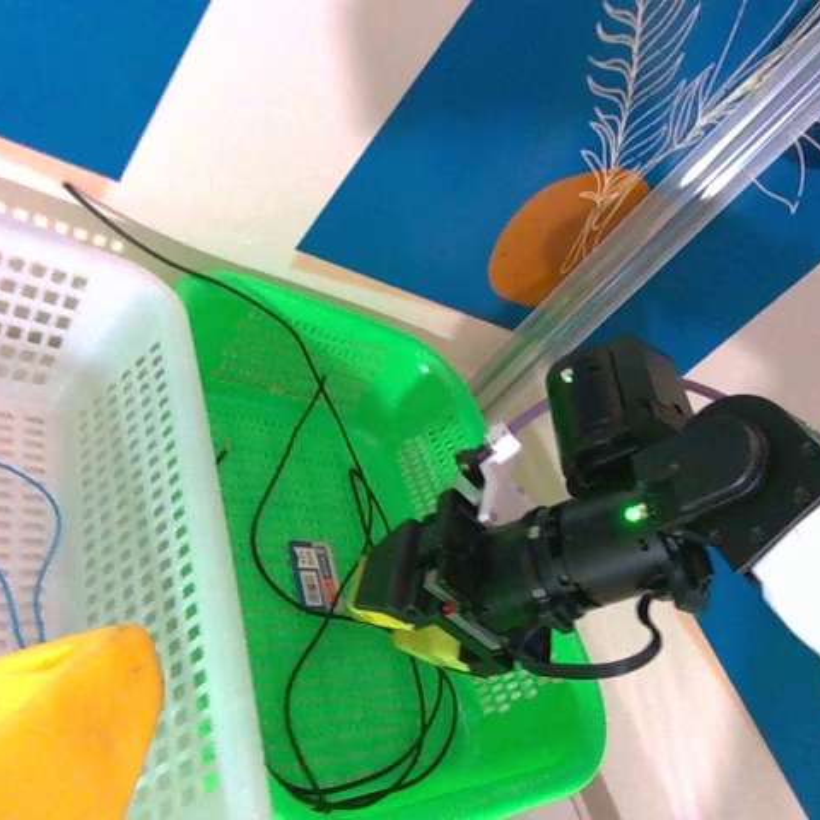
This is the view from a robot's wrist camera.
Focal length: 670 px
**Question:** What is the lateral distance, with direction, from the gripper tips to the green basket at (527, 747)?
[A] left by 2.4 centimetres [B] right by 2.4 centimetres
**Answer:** [B]

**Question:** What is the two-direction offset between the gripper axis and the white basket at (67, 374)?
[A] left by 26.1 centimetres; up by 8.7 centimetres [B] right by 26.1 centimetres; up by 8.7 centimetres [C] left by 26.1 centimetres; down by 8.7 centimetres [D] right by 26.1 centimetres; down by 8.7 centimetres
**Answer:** [C]

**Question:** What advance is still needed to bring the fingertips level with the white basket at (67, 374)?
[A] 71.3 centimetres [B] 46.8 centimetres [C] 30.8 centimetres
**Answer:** [C]

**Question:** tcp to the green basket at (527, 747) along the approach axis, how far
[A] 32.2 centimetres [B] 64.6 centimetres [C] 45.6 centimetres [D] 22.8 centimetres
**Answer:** [D]

